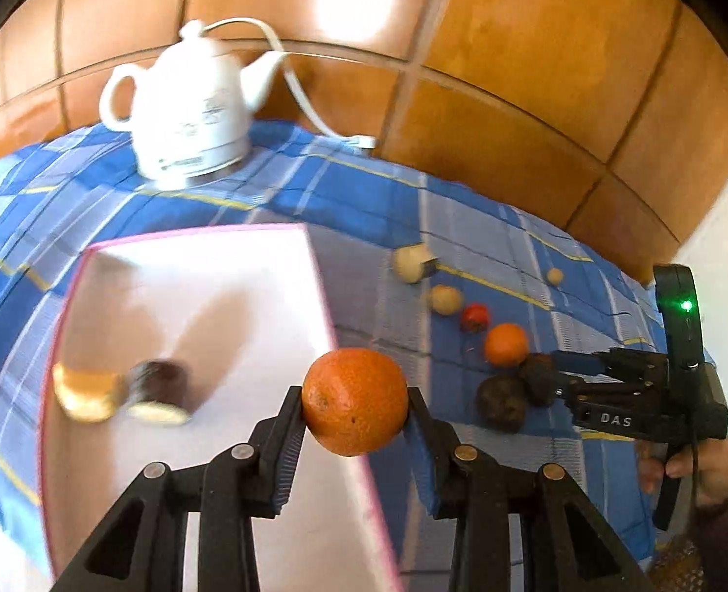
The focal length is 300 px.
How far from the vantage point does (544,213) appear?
0.48m

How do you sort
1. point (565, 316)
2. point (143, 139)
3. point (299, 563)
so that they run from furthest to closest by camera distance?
point (565, 316)
point (143, 139)
point (299, 563)

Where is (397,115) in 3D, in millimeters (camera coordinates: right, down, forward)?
(54, -279, 405)

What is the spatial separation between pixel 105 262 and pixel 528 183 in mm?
596

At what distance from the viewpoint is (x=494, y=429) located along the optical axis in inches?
7.73

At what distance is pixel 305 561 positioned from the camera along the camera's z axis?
11.1 cm

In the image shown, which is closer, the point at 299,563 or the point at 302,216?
the point at 299,563

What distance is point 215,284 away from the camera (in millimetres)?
209

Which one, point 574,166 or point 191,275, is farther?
point 574,166

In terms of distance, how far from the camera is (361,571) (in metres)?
0.11

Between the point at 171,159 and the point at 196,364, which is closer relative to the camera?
the point at 196,364

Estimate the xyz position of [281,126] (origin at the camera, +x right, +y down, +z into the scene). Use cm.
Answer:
(-12.9, -27.7, 42.0)

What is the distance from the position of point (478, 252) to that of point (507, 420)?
0.693 feet

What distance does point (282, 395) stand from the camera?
17.1 centimetres

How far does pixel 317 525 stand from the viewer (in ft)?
0.42

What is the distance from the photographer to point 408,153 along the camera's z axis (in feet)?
1.48

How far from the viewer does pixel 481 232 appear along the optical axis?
37.1 cm

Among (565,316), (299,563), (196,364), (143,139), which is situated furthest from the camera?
(565,316)

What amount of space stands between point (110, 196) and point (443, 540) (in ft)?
1.50

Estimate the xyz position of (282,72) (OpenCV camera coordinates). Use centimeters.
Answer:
(-11.9, -34.4, 35.4)

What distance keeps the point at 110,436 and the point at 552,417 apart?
34.1cm

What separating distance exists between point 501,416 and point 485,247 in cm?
22.7

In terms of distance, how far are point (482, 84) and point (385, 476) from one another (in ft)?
1.61
